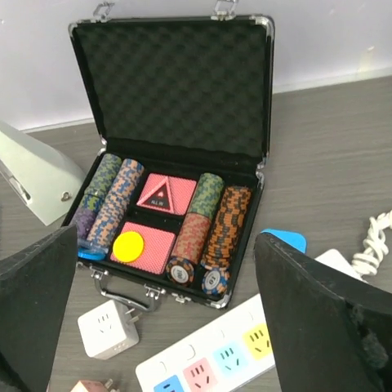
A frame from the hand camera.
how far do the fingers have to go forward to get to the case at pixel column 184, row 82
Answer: 367 mm
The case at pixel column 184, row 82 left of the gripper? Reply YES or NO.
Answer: NO
